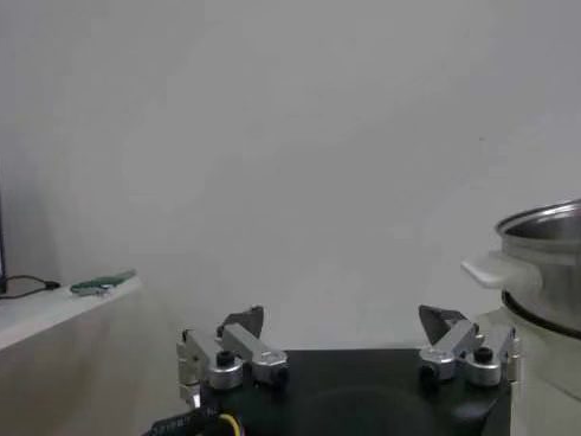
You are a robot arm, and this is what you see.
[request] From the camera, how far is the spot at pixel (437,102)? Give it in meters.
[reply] It's 0.622 m away.
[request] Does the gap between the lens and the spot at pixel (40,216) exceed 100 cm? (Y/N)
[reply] N
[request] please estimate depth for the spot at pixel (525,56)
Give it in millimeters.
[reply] 590 mm from the camera.
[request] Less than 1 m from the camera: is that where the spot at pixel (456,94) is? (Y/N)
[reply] Y
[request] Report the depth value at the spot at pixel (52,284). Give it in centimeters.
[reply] Somewhere near 69.1 cm.
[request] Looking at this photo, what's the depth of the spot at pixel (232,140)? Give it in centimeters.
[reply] The depth is 69.6 cm.
